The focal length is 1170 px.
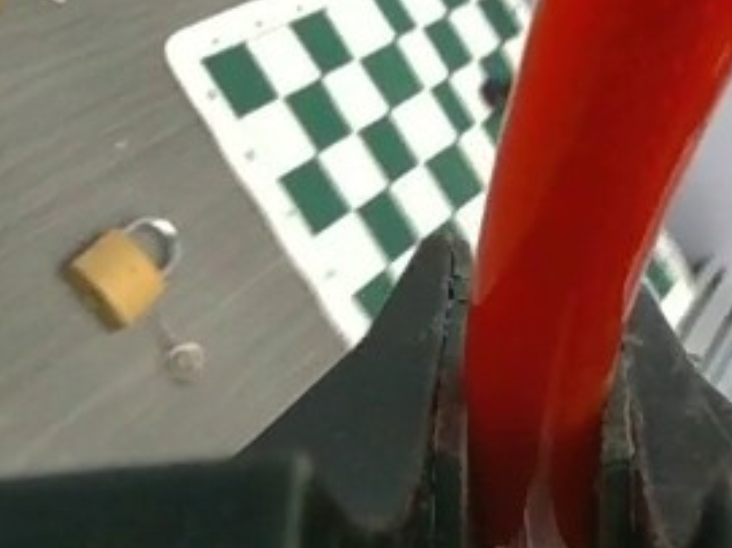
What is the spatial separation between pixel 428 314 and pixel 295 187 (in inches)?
20.96

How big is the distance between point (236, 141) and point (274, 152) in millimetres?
24

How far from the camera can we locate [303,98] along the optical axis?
676 mm

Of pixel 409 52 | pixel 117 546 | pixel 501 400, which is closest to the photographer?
pixel 117 546

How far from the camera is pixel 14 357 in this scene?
0.515 metres

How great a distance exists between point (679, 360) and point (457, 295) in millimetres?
29

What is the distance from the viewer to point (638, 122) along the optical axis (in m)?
0.076

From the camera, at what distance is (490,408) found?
0.093m

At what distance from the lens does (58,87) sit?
57.2 cm

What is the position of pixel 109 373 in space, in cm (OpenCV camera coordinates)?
(-10.8, 4.2, 54.2)

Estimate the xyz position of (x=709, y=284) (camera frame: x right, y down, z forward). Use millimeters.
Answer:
(274, 10, 908)

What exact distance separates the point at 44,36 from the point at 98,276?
0.124 meters

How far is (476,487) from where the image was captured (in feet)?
0.257

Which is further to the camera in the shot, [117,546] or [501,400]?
[501,400]

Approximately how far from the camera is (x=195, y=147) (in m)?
0.614

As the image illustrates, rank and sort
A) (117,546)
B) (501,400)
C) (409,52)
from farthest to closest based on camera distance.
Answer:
(409,52), (501,400), (117,546)

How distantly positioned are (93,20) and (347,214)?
0.170 metres

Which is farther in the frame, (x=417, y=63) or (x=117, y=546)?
(x=417, y=63)

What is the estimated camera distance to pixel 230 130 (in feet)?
2.072

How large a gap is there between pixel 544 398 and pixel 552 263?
0.045 feet

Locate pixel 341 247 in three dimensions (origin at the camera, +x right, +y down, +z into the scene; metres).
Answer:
(-0.011, -0.016, 0.657)

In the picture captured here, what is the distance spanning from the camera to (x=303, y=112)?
67.3 centimetres

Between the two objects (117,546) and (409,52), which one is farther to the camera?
(409,52)
